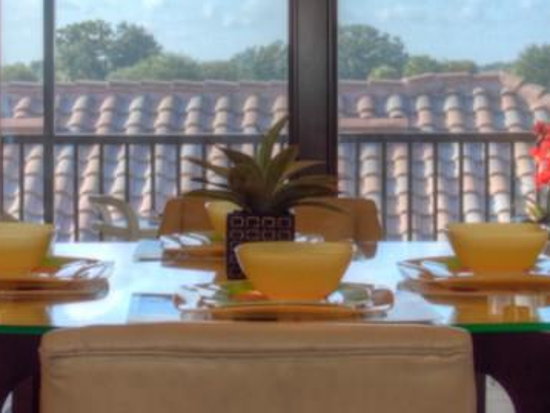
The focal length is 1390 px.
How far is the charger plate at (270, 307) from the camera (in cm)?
218.2
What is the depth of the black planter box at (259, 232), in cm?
250.2
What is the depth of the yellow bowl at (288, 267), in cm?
218.6
